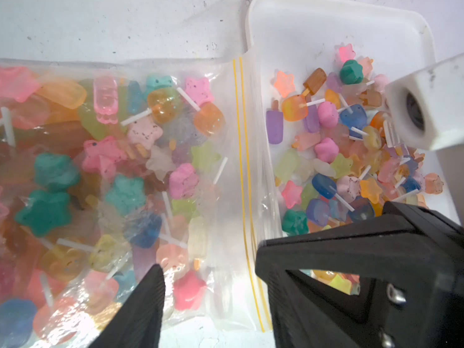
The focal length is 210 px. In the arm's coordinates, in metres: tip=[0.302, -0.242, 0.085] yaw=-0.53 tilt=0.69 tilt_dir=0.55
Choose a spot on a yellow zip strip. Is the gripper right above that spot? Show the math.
Yellow zip strip: pixel (234, 60)
Going straight down, the gripper lands at: (190, 244)
Error right in the picture ≈ 0.035 m
Error up in the picture ≈ 0.136 m
Picture right, in the arm's axes = (cos(yaw), sin(yaw)) = (cos(-0.53), sin(-0.53)) = (0.863, -0.506)
Picture up, in the arm's axes = (-sin(yaw), cos(yaw)) = (0.506, 0.863)
Move = error right × picture right + error up × picture up = 0.035 × (0.863, -0.506) + 0.136 × (0.506, 0.863) = (0.099, 0.100) m
New position = tip + move = (0.302, -0.242) + (0.099, 0.100) = (0.401, -0.142) m
Distance to move = √(0.099² + 0.100²) = 0.141 m
Lined up (within 0.02 m)? 0.141 ≥ 0.02, so no
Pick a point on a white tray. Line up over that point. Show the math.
White tray: pixel (296, 24)
Going straight down, the gripper lands at: (190, 244)
Error right in the picture ≈ 0.099 m
Error up in the picture ≈ 0.181 m
Picture right, in the arm's axes = (cos(yaw), sin(yaw)) = (cos(-0.53), sin(-0.53)) = (0.863, -0.506)
Picture up, in the arm's axes = (-sin(yaw), cos(yaw)) = (0.506, 0.863)
Move = error right × picture right + error up × picture up = 0.099 × (0.863, -0.506) + 0.181 × (0.506, 0.863) = (0.177, 0.106) m
New position = tip + move = (0.302, -0.242) + (0.177, 0.106) = (0.479, -0.136) m
Distance to move = √(0.177² + 0.106²) = 0.206 m
Lined up before moving (within 0.02 m)? 0.206 ≥ 0.02, so no
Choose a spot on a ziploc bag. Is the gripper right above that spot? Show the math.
Ziploc bag: pixel (66, 198)
Going straight down, the gripper lands at: (190, 244)
Error right in the picture ≈ -0.073 m
Error up in the picture ≈ 0.031 m
Picture right, in the arm's axes = (cos(yaw), sin(yaw)) = (cos(-0.53), sin(-0.53)) = (0.863, -0.506)
Picture up, in the arm's axes = (-sin(yaw), cos(yaw)) = (0.506, 0.863)
Move = error right × picture right + error up × picture up = -0.073 × (0.863, -0.506) + 0.031 × (0.506, 0.863) = (-0.047, 0.064) m
New position = tip + move = (0.302, -0.242) + (-0.047, 0.064) = (0.255, -0.178) m
Distance to move = √((-0.047)² + 0.064²) = 0.079 m
Lined up (within 0.02 m)? 0.079 ≥ 0.02, so no
